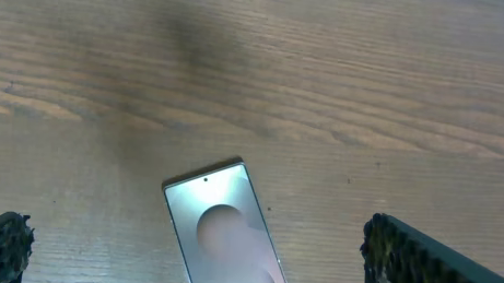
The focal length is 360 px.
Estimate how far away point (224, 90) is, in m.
0.35
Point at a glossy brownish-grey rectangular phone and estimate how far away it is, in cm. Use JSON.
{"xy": [231, 258], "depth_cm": 29.2}
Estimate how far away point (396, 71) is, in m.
0.39
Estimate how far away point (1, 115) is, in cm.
30.4
